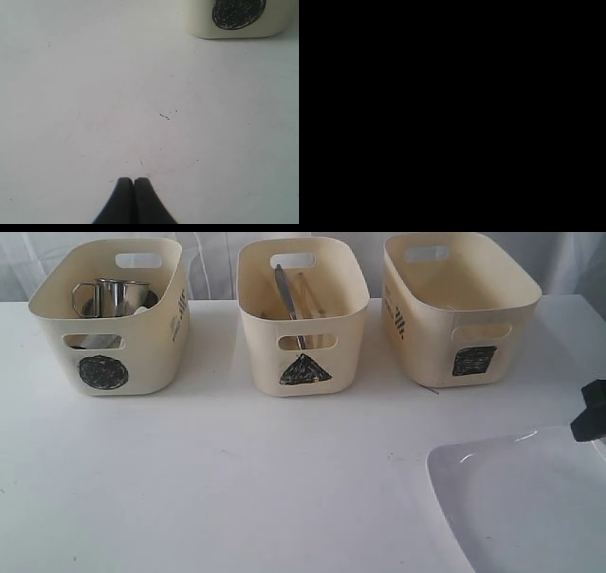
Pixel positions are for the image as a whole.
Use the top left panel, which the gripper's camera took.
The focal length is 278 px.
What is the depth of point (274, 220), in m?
0.228
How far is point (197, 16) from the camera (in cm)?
39.9
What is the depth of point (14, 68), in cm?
42.6
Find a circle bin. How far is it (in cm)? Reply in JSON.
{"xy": [238, 17], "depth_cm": 38.3}
